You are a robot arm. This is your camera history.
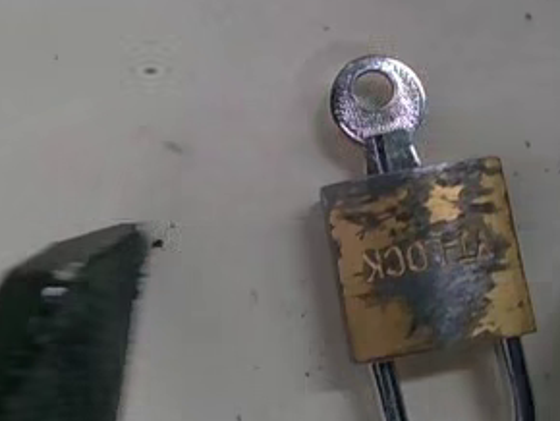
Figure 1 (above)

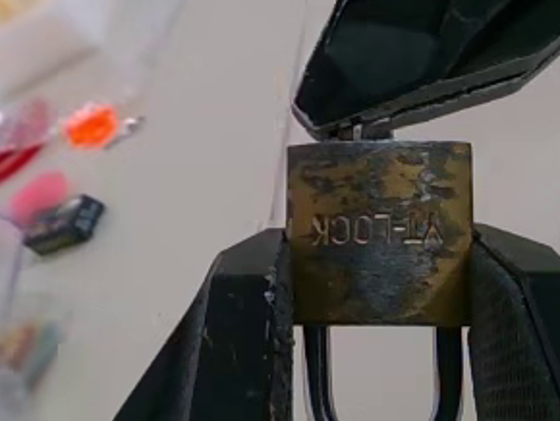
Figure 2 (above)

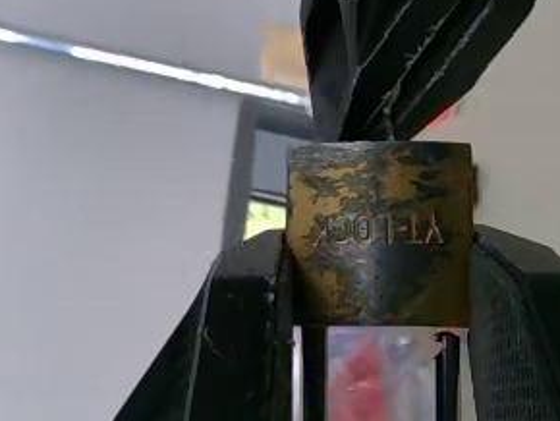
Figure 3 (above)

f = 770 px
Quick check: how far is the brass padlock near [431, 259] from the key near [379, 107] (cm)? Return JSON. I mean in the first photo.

{"result_cm": 2.3}

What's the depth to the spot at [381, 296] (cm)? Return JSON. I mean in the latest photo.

{"result_cm": 9.4}

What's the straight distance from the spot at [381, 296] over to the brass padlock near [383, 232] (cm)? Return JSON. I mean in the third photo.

{"result_cm": 0.8}

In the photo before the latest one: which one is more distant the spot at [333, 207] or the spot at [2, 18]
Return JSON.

{"result": "spot at [2, 18]"}

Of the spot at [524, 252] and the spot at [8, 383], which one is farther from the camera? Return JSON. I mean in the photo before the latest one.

{"result": "spot at [8, 383]"}

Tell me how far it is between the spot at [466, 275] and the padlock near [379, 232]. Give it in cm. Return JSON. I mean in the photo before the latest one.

{"result_cm": 1.2}

